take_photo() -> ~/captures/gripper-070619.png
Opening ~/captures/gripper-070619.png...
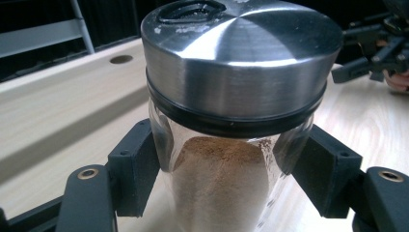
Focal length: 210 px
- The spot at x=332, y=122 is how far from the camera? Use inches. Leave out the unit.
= 9.3
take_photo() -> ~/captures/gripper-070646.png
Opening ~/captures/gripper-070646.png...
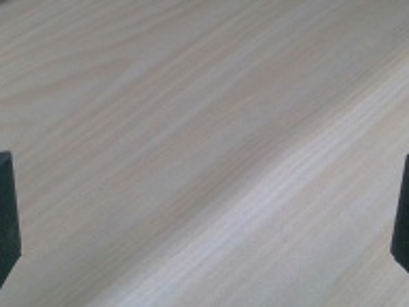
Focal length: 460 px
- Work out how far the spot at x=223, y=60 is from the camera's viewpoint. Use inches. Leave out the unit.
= 7.4
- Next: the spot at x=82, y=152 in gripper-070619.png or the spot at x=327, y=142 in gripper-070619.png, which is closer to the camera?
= spot at x=327, y=142 in gripper-070619.png
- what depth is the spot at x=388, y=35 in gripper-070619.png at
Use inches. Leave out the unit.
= 9.6
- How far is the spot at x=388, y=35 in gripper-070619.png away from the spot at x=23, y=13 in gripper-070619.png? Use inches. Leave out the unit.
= 78.3
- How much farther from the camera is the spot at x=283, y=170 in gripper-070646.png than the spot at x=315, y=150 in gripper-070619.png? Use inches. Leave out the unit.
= 2.7
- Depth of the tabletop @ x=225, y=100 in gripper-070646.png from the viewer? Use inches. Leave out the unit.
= 6.7
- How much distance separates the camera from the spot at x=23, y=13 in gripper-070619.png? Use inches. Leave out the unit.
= 56.7
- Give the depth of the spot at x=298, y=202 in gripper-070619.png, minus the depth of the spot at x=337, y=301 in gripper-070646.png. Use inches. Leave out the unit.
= 1.6
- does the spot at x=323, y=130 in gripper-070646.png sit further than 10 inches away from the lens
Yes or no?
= no
